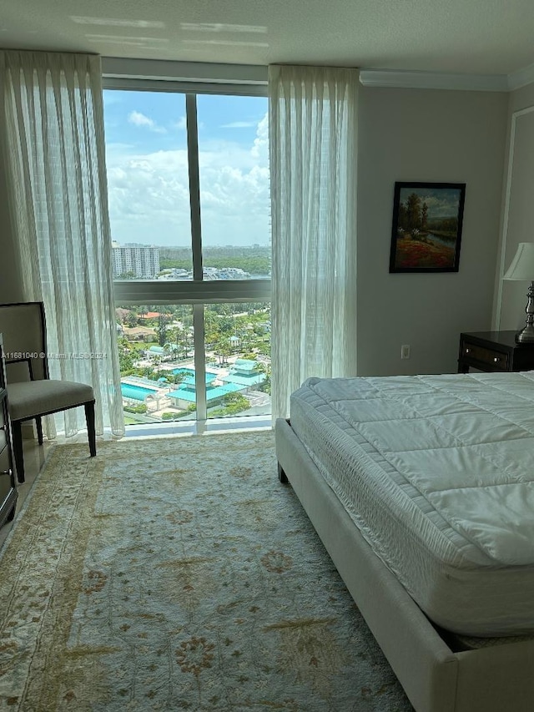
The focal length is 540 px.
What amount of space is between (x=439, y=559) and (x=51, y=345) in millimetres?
3368

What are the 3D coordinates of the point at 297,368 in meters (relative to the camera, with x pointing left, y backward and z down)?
(-0.24, -4.34, 0.10)

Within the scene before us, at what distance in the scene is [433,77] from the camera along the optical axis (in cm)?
420

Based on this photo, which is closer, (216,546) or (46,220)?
(216,546)

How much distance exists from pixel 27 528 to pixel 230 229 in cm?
260

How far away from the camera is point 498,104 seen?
441cm

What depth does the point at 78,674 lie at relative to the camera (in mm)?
1828

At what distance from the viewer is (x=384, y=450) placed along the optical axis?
209 centimetres

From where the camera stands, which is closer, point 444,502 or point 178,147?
point 444,502

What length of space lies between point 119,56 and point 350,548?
11.8 ft

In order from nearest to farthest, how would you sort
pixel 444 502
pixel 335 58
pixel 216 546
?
pixel 444 502, pixel 216 546, pixel 335 58

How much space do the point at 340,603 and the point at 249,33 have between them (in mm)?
3238

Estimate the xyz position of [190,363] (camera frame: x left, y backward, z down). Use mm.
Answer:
(635, -4516, 62)

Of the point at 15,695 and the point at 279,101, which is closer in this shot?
the point at 15,695

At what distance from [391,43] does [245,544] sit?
3214 millimetres

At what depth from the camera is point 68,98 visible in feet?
12.2

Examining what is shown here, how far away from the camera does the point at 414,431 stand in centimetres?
225

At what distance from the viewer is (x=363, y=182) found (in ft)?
14.1

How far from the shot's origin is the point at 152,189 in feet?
13.6

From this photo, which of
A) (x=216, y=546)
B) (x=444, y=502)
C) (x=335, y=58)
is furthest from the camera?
(x=335, y=58)

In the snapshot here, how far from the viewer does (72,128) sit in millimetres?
3781

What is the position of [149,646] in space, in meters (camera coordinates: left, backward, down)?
(0.42, -1.96, 1.05)

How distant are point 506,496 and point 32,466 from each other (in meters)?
3.00
